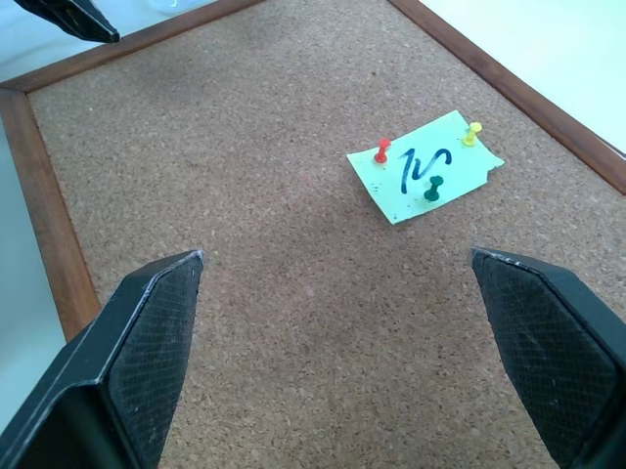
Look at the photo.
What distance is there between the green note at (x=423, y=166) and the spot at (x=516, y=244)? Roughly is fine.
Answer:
6 cm.
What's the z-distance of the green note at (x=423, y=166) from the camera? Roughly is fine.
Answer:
22 cm.
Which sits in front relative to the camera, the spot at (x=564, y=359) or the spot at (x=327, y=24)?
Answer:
The spot at (x=564, y=359).
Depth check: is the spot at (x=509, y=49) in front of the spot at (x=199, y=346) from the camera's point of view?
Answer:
Nope.
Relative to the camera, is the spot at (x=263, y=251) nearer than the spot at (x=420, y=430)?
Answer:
Nope.
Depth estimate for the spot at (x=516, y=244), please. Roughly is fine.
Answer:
19 cm.
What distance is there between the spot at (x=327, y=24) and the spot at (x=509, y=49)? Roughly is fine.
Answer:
13 cm.
